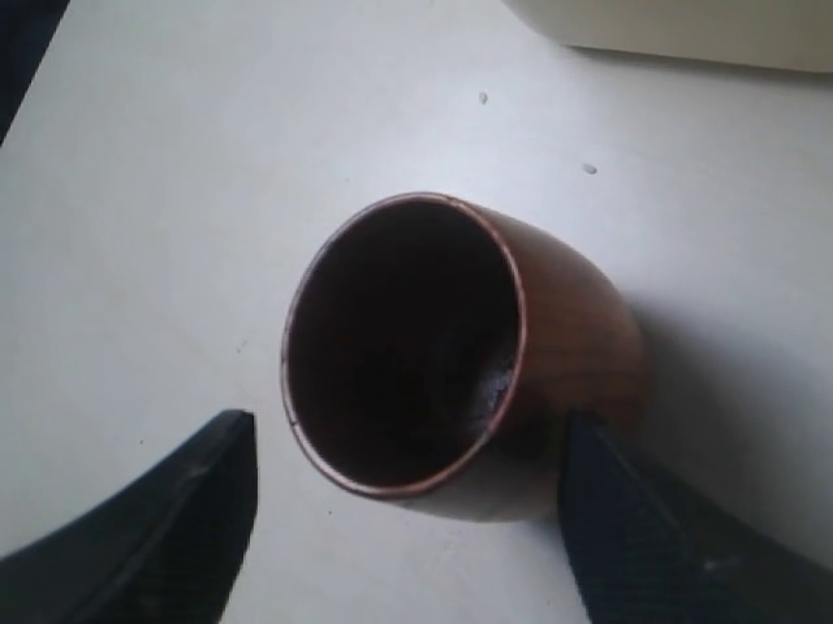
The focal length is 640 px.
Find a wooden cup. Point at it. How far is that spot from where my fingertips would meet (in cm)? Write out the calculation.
Where the fingertips would meet: pixel (411, 454), depth ≈ 12.0 cm
Wooden cup: pixel (449, 330), depth ≈ 19.6 cm
Forward = object depth - fingertip depth = 19.6 - 12.0 = 7.6 cm
Right of the fingertips ≈ 1.1 cm
Down from the fingertips ≈ -1.8 cm
Total distance = sqrt(forward^2 + right^2 + down^2) = sqrt(7.6^2 + 1.1^2 + (-1.8)^2) = 7.9 cm
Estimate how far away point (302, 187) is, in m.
0.294
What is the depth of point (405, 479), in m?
0.144
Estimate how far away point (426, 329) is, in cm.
19.1
